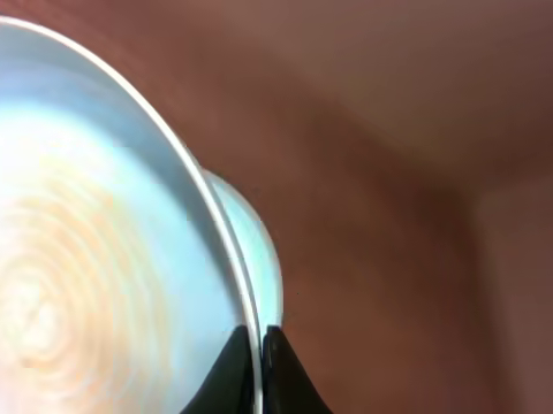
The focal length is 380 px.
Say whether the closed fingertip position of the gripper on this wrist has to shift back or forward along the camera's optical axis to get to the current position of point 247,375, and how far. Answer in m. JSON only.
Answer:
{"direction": "back", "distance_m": 0.024}

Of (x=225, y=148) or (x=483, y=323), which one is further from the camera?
(x=483, y=323)

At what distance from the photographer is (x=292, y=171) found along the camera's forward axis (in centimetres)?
43.5

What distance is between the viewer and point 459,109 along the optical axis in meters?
0.576

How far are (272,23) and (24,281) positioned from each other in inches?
17.06

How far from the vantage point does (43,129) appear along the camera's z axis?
11.2cm

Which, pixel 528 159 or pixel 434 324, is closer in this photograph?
pixel 434 324

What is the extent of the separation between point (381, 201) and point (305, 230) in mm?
178

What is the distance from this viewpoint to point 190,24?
42.0 cm

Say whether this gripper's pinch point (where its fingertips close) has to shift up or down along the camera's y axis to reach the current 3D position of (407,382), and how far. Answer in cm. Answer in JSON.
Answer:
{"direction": "down", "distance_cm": 16.1}

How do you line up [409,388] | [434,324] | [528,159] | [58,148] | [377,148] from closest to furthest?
[58,148] → [409,388] → [434,324] → [377,148] → [528,159]

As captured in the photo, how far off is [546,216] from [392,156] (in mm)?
291

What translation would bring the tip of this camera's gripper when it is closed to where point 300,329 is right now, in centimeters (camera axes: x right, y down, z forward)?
(2.7, 8.0, 25.7)

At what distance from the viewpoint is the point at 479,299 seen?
2.043 feet

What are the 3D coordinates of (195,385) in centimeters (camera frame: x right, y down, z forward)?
(-2.4, 5.2, 10.8)

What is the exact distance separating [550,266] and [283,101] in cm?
51.1

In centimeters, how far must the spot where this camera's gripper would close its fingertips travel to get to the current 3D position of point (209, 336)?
1.7

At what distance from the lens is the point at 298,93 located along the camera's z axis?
0.510 meters

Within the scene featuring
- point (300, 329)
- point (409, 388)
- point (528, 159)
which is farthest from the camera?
point (528, 159)

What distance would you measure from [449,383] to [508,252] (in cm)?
31.0

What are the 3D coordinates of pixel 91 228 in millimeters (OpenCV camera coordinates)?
(-59, 7, 115)

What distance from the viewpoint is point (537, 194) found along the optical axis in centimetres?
68.0

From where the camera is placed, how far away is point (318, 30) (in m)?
0.473

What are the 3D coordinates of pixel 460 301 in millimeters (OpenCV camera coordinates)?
(276, 143, 575)

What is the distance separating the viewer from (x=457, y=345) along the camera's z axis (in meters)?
0.524

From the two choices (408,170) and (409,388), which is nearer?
(409,388)

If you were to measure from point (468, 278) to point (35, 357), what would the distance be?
0.640 metres
